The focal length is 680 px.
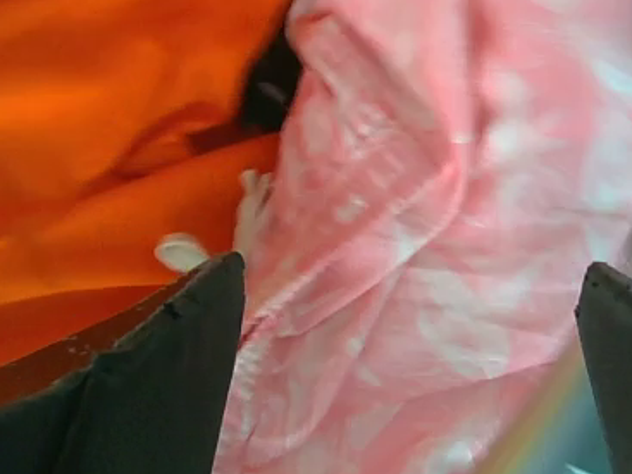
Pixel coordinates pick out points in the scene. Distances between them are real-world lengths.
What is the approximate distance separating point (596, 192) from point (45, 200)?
251mm

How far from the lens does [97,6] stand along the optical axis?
293mm

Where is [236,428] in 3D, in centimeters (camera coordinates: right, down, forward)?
(-3.8, 9.5, 35.2)

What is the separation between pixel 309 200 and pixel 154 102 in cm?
9.1

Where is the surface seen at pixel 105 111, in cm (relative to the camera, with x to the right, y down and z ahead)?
(-9.1, -5.6, 30.7)

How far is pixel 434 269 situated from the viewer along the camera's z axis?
0.35m

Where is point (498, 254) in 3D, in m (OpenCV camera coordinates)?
(0.092, 0.009, 0.332)

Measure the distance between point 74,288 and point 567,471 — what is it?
0.23 metres

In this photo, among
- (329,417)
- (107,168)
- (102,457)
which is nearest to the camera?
(102,457)

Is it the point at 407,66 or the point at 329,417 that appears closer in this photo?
the point at 407,66

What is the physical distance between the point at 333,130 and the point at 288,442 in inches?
6.39

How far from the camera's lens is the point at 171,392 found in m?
0.11

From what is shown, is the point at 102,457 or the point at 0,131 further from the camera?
the point at 0,131

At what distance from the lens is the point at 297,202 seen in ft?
1.19

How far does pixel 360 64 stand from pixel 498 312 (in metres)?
0.14

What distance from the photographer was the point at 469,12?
0.996ft

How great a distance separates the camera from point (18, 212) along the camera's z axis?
0.31 meters

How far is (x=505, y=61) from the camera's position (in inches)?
12.02

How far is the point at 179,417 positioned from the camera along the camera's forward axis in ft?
0.38

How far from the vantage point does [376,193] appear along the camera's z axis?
13.40 inches

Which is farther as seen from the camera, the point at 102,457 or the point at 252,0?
the point at 252,0

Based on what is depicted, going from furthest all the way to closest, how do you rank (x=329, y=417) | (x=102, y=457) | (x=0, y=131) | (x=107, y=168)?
1. (x=329, y=417)
2. (x=107, y=168)
3. (x=0, y=131)
4. (x=102, y=457)

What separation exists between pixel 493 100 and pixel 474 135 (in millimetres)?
19
